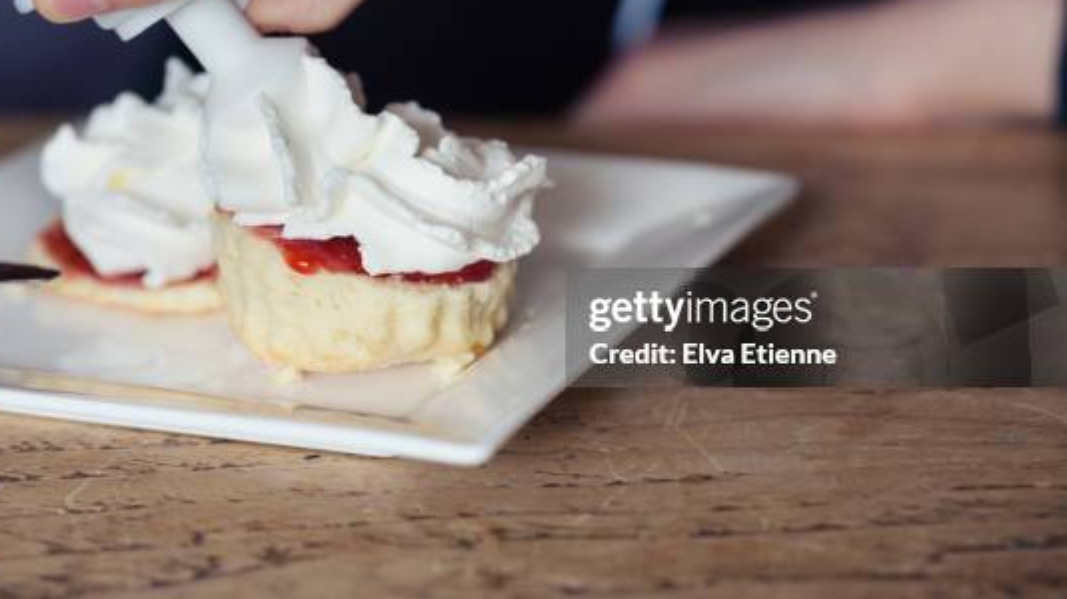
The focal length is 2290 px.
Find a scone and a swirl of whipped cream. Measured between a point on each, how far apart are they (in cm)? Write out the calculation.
Scone: at (350, 302), depth ≈ 47.0 cm
Swirl of whipped cream: at (364, 170), depth ≈ 47.5 cm
Offset in the image plane ≈ 2.7 cm
Depth offset = 47.5 - 47.0 = 0.5 cm
Straight-line distance = √(offset in the image plane² + depth offset²) = √(2.7² + 0.5²) = 2.7 cm
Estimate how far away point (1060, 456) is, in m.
0.448
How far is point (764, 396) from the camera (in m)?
0.474
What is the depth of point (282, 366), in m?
0.479
